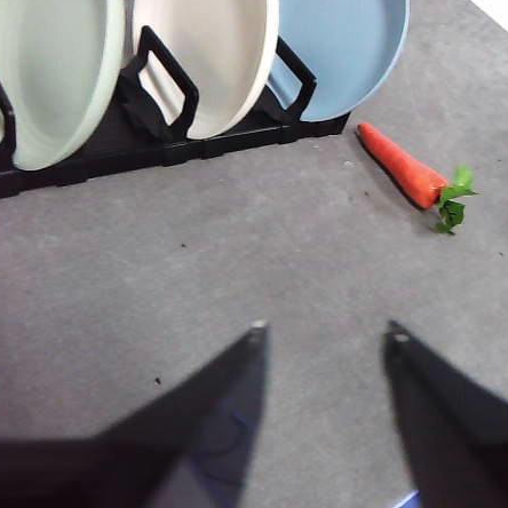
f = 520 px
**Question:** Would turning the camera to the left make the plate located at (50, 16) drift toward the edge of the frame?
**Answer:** no

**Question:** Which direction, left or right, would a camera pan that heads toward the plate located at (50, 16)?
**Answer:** left

